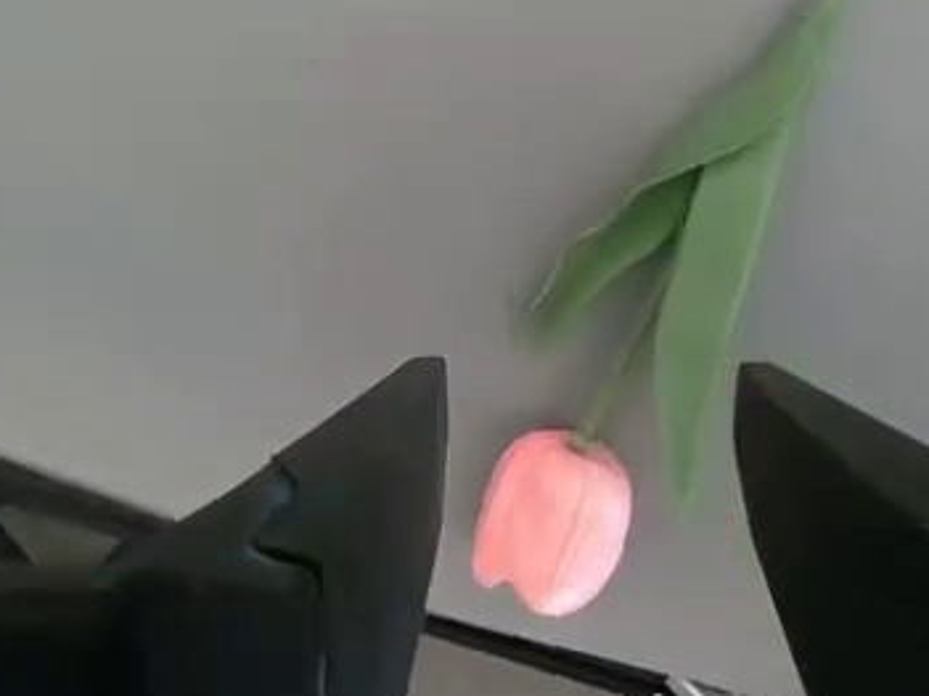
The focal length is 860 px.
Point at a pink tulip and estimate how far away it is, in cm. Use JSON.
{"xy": [554, 517], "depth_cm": 20.7}
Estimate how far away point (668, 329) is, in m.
0.205
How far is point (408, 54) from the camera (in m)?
0.187
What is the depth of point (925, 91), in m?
0.181
